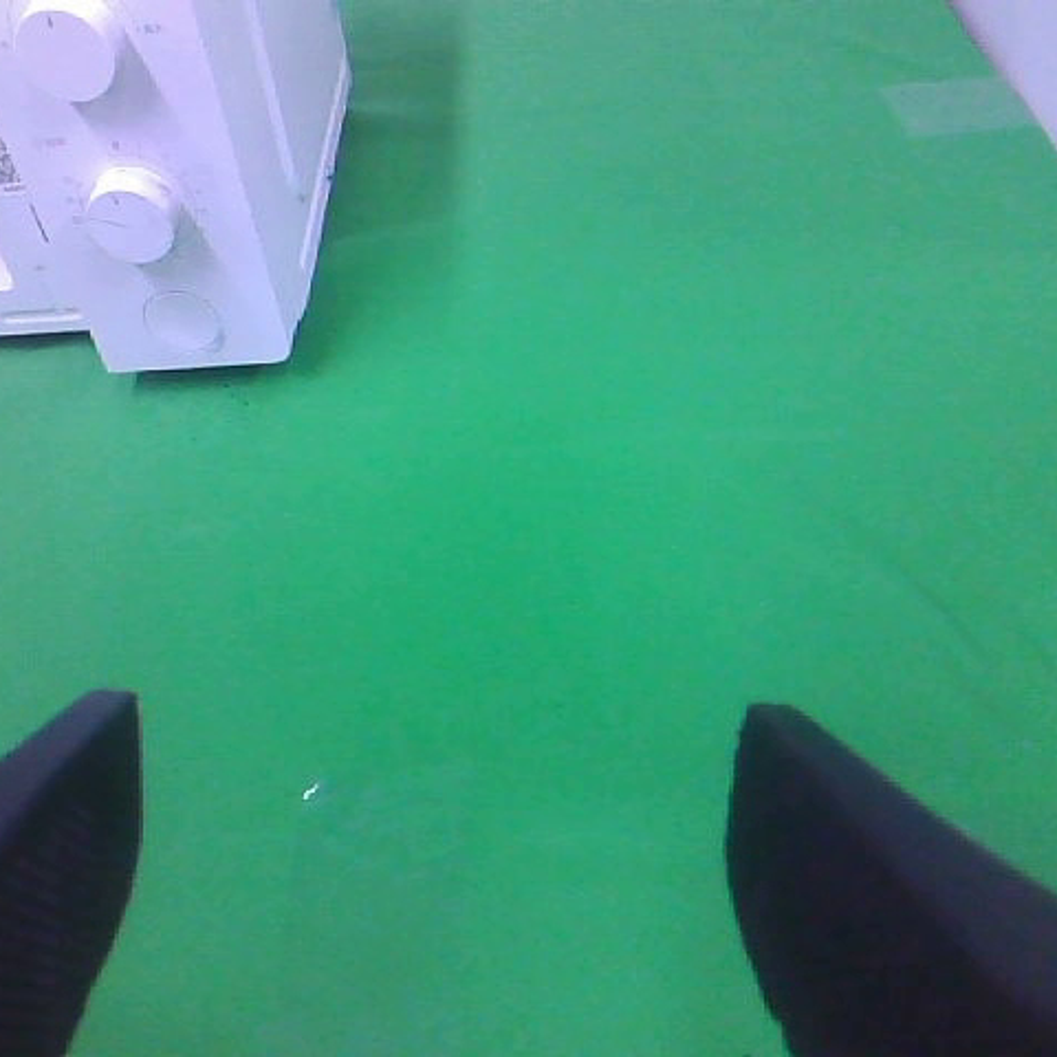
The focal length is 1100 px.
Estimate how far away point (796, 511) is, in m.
0.456
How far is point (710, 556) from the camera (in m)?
0.446
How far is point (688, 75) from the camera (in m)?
0.703
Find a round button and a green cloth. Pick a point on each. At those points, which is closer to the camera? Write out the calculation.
Round button: pixel (69, 42), depth ≈ 39.9 cm
Green cloth: pixel (703, 395), depth ≈ 50.8 cm
Depths: 39.9 < 50.8
Closer: round button
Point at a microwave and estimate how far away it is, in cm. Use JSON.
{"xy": [117, 175], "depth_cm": 44.8}
